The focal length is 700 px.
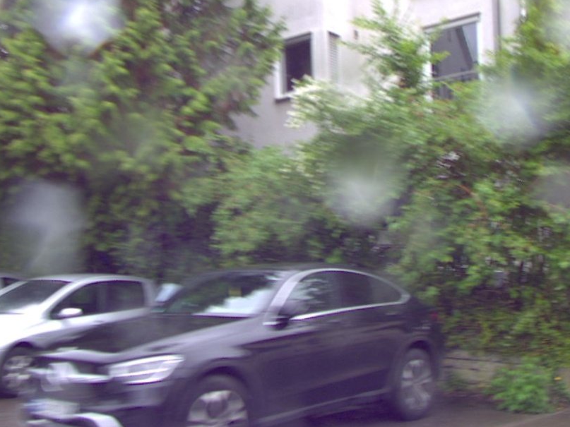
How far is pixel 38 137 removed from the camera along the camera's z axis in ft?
36.0

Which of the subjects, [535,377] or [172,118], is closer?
[535,377]

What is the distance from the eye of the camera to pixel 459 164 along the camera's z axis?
880 cm

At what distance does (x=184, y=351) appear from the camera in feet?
16.2

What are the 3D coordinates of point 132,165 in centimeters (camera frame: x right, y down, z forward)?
(-226, -68, 1023)

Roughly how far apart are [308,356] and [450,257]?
15.1 ft

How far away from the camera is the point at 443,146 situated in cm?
865

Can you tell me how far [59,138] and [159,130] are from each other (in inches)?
66.9

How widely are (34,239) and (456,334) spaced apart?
323 inches

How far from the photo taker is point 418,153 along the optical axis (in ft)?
32.4

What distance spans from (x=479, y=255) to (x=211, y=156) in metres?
4.73

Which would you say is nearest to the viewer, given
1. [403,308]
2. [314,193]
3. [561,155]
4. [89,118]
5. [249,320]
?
[249,320]

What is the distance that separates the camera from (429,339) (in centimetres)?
752

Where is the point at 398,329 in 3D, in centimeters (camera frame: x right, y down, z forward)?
(110, 110, 692)

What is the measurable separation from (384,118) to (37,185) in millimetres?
6763

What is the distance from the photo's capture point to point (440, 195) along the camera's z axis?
8.45m

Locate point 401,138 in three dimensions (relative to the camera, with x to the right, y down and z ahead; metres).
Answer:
(1.39, -0.86, 8.70)

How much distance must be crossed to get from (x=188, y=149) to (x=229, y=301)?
14.9 ft

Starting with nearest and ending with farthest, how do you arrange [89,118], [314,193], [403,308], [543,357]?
[403,308] < [543,357] < [314,193] < [89,118]

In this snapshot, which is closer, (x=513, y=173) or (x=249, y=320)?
(x=249, y=320)

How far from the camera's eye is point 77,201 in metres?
12.0

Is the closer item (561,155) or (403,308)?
(403,308)

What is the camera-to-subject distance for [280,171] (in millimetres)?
9680
